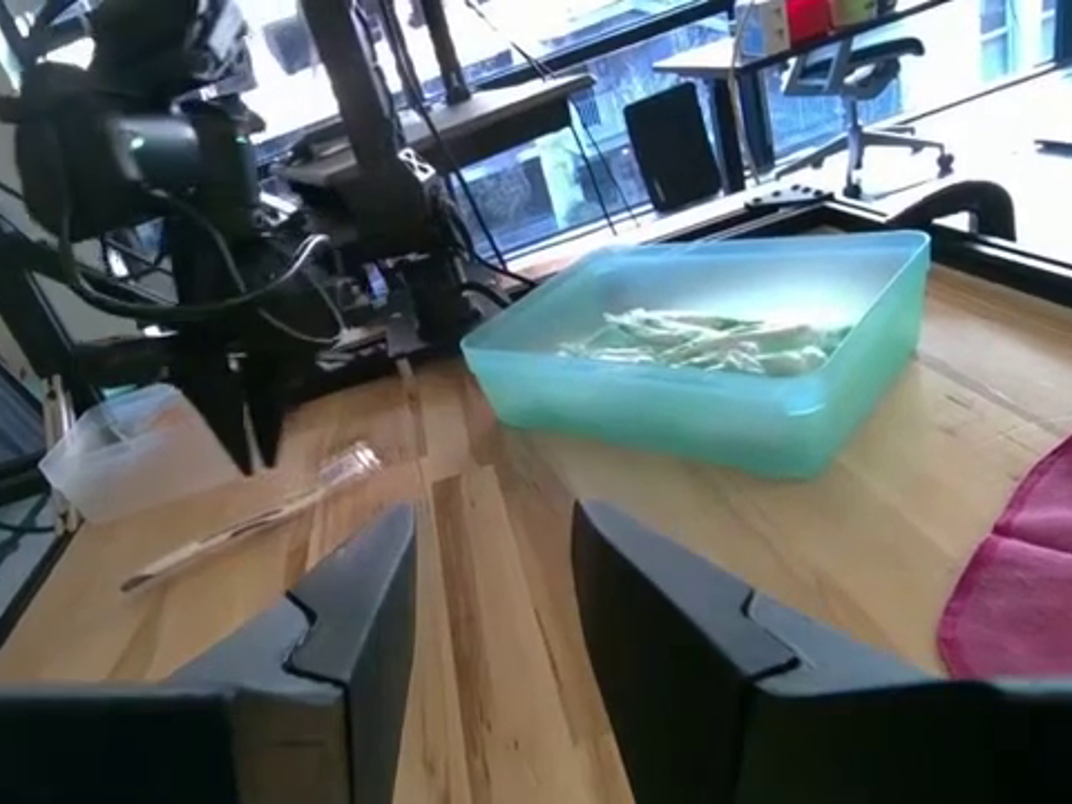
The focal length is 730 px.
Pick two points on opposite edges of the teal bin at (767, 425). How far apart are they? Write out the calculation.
True span ≈ 27.2 cm
Edges: (476, 375), (913, 350)
Apparent span = sqrt((913 - 476)^2 + (375 - 350)^2) = 438 px
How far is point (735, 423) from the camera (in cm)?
38.5
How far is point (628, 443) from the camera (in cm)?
45.9
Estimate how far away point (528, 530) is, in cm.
42.1
